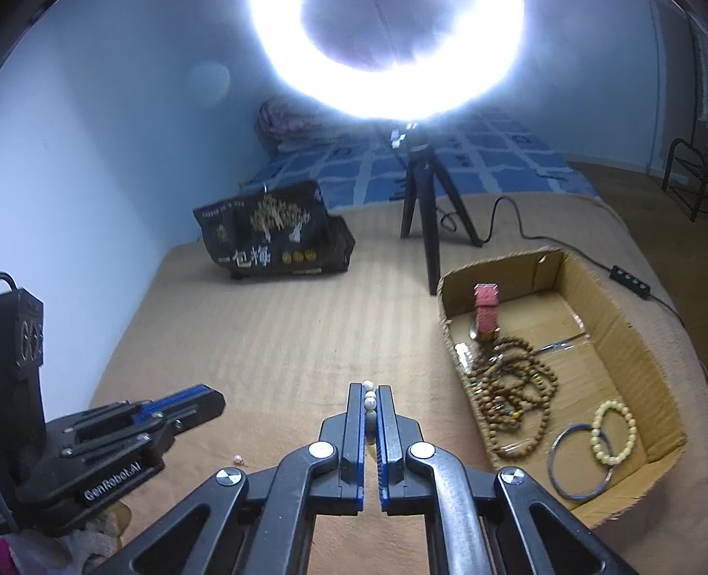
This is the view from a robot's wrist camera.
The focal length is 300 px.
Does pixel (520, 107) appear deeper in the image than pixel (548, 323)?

Yep.

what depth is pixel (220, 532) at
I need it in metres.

0.039 meters.

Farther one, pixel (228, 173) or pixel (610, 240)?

Pixel (228, 173).

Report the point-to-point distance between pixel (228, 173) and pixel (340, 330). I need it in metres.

0.792 meters.

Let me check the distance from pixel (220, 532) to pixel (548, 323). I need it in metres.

0.339 meters.

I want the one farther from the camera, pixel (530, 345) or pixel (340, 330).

Pixel (340, 330).

